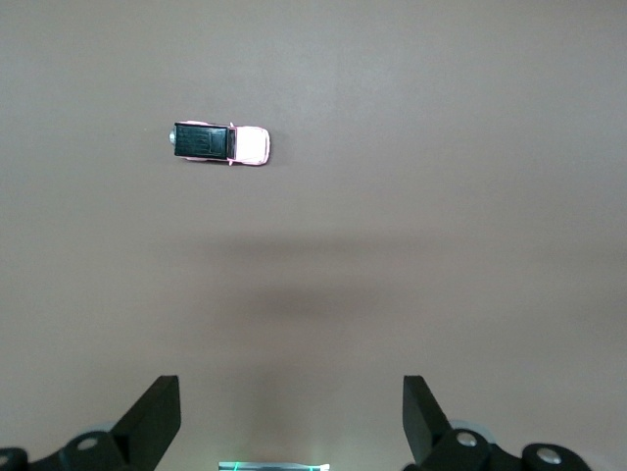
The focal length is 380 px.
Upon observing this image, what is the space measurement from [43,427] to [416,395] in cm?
76.3

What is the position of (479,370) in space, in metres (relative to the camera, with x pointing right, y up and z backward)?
(0.268, -0.215, -0.621)

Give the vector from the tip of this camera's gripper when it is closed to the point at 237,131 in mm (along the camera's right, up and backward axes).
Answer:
(-96, 208, -348)

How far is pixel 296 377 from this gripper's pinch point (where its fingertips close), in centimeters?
48.5

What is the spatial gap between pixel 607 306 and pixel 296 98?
581mm

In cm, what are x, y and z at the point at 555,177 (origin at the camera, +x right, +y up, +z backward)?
(35.4, 9.2, -55.6)

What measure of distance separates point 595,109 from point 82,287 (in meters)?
0.809

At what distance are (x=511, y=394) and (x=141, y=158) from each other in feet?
2.291

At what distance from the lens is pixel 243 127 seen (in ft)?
1.694

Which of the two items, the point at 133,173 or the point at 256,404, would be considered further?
the point at 256,404

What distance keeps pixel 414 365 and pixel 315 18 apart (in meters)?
0.540

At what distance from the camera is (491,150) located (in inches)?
21.58

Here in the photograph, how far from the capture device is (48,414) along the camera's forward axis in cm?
63.7

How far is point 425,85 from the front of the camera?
52.9cm

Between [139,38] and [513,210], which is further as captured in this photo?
[513,210]

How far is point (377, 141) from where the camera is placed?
0.546 m

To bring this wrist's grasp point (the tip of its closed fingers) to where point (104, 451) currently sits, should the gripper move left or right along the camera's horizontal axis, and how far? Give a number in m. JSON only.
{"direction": "left", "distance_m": 0.047}

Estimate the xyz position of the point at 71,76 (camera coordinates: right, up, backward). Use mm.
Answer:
(-343, 229, -526)

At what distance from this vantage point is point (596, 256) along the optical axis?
0.581 m

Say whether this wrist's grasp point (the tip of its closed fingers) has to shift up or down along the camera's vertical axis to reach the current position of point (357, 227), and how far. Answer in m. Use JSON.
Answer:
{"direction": "up", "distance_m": 0.081}

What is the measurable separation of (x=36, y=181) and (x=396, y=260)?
0.550 meters

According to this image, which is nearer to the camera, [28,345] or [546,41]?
[546,41]

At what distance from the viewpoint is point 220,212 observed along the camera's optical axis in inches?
22.40

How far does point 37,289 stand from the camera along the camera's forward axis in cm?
59.3

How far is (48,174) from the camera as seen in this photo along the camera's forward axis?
0.555m
